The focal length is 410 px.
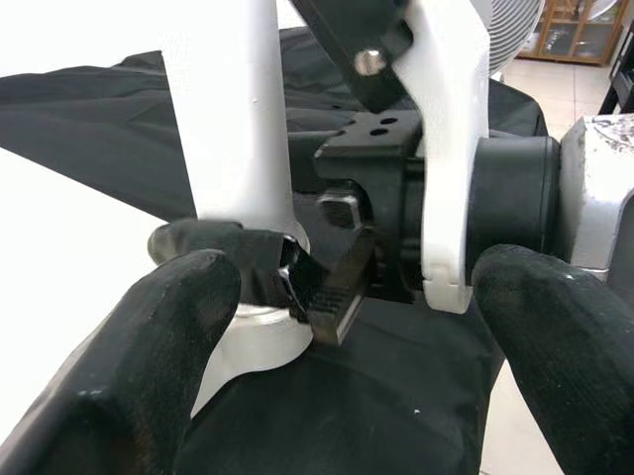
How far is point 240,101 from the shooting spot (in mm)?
134

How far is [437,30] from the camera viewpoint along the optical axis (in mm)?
87

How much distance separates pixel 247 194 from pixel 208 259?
0.214 feet

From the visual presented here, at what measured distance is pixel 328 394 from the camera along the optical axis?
19.2cm

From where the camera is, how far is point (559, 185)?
0.10m

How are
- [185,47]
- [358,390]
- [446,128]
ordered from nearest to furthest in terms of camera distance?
[446,128], [185,47], [358,390]

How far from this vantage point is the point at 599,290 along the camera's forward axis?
6.8 cm

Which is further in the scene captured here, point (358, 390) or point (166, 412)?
point (358, 390)

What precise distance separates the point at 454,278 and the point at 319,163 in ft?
0.17

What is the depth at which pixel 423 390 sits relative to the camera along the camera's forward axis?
0.631ft

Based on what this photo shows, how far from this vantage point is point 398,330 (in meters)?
0.22

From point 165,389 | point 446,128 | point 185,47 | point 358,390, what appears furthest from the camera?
point 358,390

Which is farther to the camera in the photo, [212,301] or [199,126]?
[199,126]

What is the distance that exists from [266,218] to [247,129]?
0.04 meters

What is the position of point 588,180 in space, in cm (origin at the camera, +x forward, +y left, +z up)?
(9.3, -6.2, 1.3)

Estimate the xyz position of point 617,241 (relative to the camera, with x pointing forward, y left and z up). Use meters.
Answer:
(0.096, -0.072, -0.001)

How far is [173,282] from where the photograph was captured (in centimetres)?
7.4

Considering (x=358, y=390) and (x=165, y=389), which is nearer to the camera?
(x=165, y=389)

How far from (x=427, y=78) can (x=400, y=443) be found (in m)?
0.15

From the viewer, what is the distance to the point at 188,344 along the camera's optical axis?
7.0cm

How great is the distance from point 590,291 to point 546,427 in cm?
2.6

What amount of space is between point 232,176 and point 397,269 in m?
0.07

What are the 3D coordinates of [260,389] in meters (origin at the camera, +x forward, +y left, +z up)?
(0.193, 0.029, -0.073)
